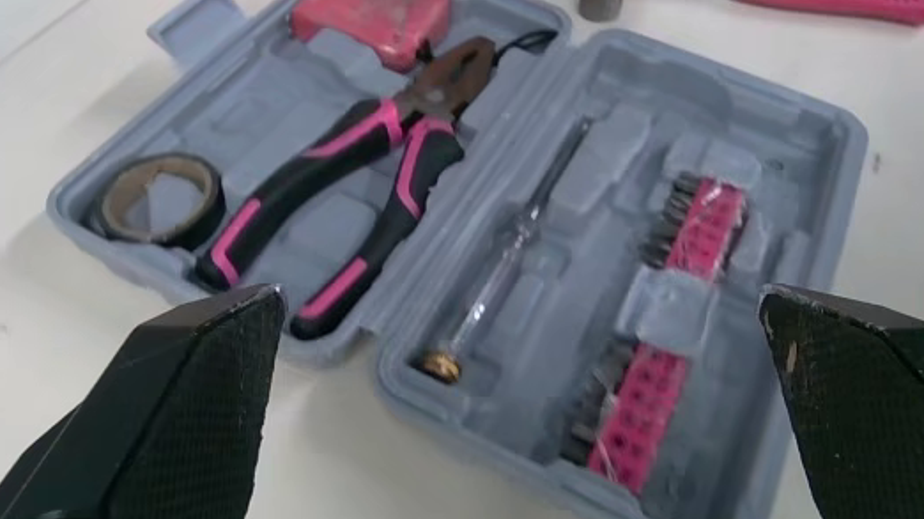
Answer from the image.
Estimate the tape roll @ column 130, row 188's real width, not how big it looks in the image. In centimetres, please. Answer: roughly 4.4 centimetres
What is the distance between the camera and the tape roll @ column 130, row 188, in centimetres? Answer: roughly 25.1 centimetres
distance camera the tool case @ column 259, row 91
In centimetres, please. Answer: roughly 28.5 centimetres
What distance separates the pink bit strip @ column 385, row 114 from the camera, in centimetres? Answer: roughly 26.8 centimetres
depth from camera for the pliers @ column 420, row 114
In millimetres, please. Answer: roughly 276 millimetres
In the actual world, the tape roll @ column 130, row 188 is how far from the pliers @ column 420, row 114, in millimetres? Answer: roughly 111 millimetres
